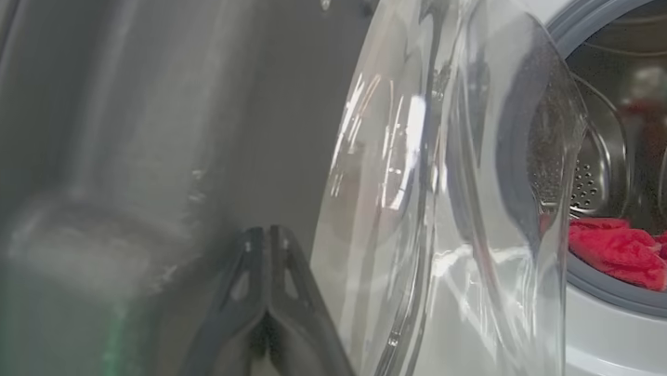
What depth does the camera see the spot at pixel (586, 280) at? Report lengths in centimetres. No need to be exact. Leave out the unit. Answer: 51
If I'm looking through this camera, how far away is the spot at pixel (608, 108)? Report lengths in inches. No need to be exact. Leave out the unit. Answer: 30
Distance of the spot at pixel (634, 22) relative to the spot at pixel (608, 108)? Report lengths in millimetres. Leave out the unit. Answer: 140
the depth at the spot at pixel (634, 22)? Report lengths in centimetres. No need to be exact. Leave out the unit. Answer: 66
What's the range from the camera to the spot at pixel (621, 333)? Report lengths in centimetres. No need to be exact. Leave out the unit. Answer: 51
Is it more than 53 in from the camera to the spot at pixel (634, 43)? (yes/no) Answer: no
